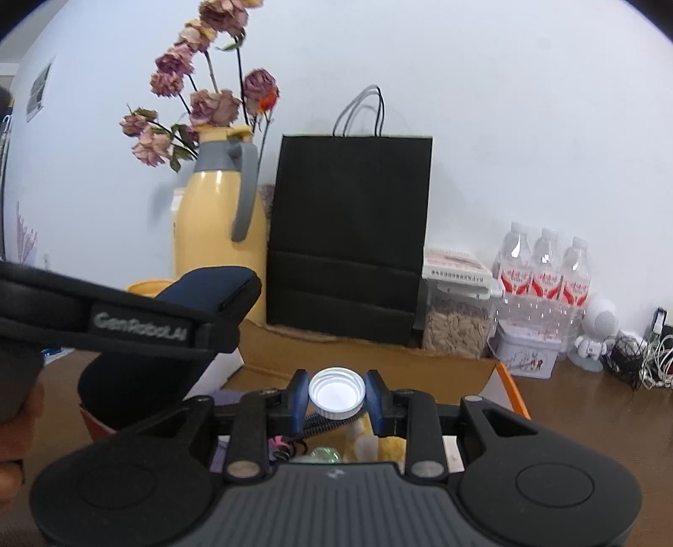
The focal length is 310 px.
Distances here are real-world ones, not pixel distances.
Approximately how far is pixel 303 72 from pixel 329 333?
1.727 feet

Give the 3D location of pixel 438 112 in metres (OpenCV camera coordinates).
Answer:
(0.185, -0.346, 0.470)

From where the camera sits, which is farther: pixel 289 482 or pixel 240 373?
pixel 240 373

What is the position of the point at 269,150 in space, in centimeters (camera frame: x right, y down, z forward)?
(-13.8, -31.5, 57.9)

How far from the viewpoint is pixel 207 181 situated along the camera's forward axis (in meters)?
0.371

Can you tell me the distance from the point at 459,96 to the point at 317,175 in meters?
0.309

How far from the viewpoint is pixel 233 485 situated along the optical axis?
0.051 metres

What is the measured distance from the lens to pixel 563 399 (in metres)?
0.348

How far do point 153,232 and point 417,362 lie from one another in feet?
2.499

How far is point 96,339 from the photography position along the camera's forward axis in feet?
0.210

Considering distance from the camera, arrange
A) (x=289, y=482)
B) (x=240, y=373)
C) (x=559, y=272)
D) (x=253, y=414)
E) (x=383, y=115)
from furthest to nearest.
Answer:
(x=383, y=115), (x=559, y=272), (x=240, y=373), (x=253, y=414), (x=289, y=482)

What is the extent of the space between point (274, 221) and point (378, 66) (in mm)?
370

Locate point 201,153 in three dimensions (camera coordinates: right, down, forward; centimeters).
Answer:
(-19.1, -21.1, 37.5)

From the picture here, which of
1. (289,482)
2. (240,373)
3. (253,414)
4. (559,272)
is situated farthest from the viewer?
(559,272)

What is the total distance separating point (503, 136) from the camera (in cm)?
44.7

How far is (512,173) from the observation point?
0.463 m

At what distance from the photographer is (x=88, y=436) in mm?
217

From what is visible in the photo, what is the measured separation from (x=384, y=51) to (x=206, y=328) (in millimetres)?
622

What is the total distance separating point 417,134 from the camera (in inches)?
19.50

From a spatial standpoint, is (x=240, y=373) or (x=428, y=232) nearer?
(x=240, y=373)

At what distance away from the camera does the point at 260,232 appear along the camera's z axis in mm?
419

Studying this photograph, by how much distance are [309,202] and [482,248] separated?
31.5 centimetres

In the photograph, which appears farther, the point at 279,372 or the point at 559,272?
the point at 559,272
